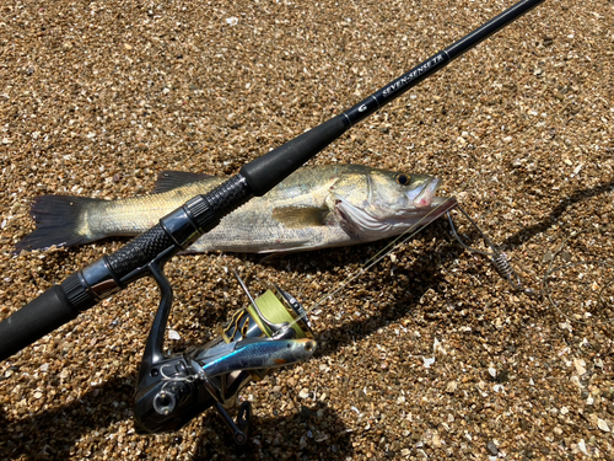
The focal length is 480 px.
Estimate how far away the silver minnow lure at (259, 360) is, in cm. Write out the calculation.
Edges: (203, 366), (315, 349)
True size ≈ 9.0 cm
Apparent size = √((315 − 203)² + (366 − 349)²) = 113 px
Distance from the camera = focal length × true size ÷ apparent size = 480 × 9.0 ÷ 113 = 38.2 cm
